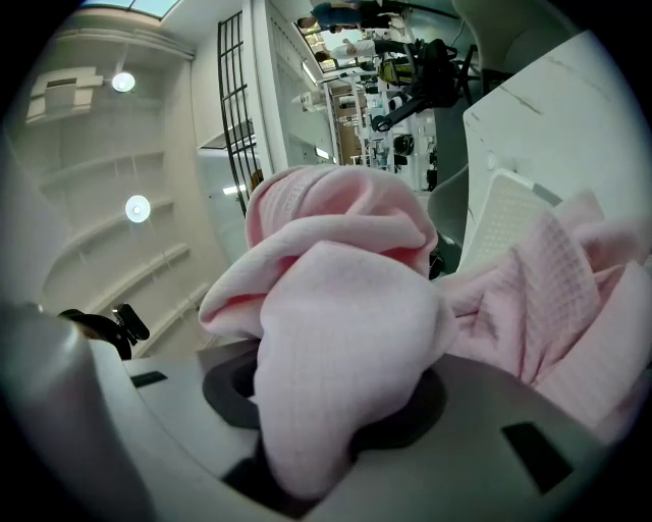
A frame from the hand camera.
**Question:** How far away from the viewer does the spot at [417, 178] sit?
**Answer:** Roughly 224 centimeters.

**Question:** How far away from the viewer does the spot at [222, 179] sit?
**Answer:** Roughly 416 centimeters.

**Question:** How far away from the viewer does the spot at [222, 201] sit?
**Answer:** Roughly 436 centimeters.

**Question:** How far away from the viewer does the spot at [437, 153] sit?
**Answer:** Roughly 184 centimeters.

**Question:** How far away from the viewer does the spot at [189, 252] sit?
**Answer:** Roughly 358 centimeters.

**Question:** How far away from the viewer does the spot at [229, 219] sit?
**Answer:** Roughly 478 centimeters.

